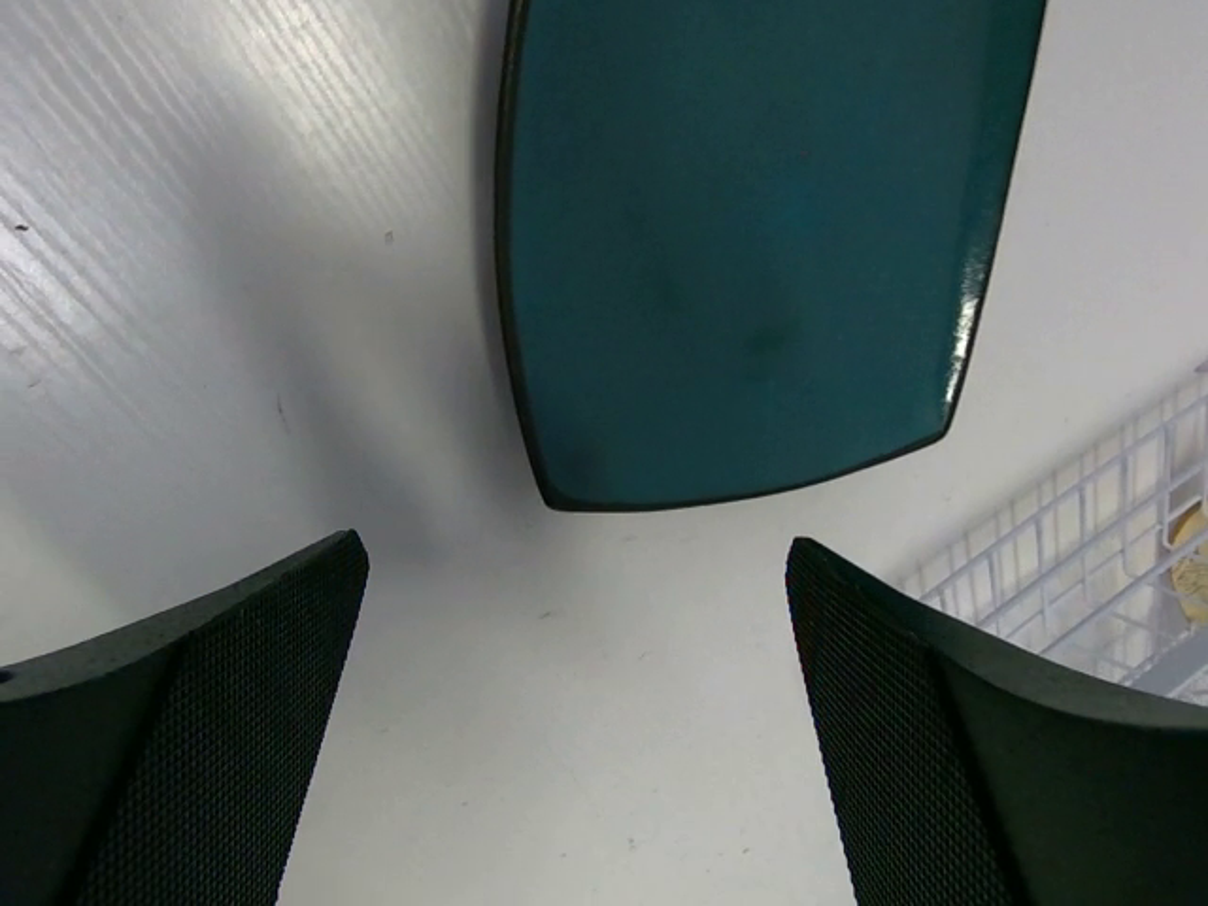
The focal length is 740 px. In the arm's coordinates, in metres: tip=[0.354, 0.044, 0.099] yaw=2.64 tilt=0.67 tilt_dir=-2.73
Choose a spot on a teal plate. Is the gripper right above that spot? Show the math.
Teal plate: at (755, 246)
Going straight down, the gripper lands at: (457, 418)
Gap right in the image ≈ 0.093 m
Gap up in the image ≈ 0.050 m
Image right, in the arm's axes = (cos(yaw), sin(yaw)) = (cos(2.64), sin(2.64)) = (-0.877, 0.481)
Image up, in the arm's axes = (-sin(yaw), cos(yaw)) = (-0.481, -0.877)
Move = gap right × image right + gap up × image up = 0.093 × (-0.877, 0.481) + 0.050 × (-0.481, -0.877) = (-0.106, 0.001) m
New position = tip + move = (0.354, 0.044) + (-0.106, 0.001) = (0.248, 0.045) m
Distance to move = √((-0.106)² + 0.001²) = 0.106 m
Lined up (within 0.02 m)? 0.106 ≥ 0.02, so no
